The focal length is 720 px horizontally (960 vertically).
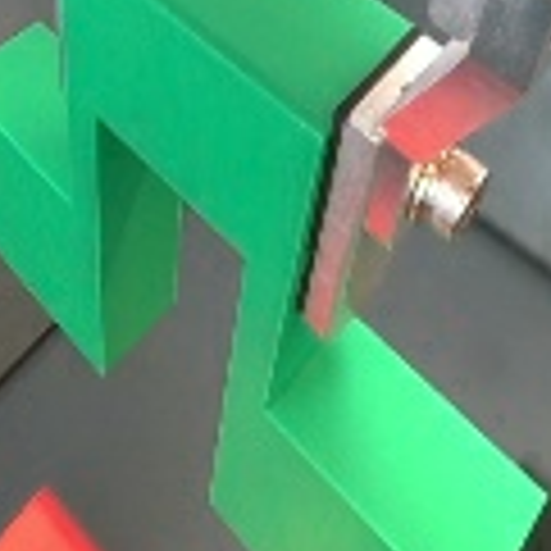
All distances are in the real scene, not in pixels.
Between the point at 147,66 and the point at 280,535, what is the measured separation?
0.290 feet

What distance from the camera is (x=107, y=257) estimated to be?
0.179m

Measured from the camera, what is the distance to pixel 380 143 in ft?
0.358

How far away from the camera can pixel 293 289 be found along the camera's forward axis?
0.439ft

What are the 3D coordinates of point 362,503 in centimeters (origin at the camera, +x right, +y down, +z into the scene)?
(1.7, 3.5, 14.8)

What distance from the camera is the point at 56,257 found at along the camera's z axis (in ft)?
0.631

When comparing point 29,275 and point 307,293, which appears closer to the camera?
point 307,293

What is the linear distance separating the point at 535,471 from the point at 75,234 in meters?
0.335

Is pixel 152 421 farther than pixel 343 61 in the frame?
Yes

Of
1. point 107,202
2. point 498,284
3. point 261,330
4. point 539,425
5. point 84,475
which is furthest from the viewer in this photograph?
point 498,284

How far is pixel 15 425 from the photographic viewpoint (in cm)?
43.7

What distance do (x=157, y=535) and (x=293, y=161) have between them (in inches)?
13.09

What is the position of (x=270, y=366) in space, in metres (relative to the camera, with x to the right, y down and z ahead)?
(-0.001, 0.014, 0.146)

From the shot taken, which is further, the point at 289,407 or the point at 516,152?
the point at 516,152

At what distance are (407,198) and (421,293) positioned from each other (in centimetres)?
42.9

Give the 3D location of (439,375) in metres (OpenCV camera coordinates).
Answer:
(0.108, 0.051, 0.500)

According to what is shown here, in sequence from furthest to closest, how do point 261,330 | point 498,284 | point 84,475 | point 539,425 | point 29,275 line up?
point 498,284, point 539,425, point 84,475, point 29,275, point 261,330

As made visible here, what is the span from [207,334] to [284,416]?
34.0 centimetres

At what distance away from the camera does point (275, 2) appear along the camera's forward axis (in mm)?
130

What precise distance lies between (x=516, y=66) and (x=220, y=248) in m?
0.441

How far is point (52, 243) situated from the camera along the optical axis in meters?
0.191

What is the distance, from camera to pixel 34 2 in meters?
0.457

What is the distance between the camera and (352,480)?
151 millimetres
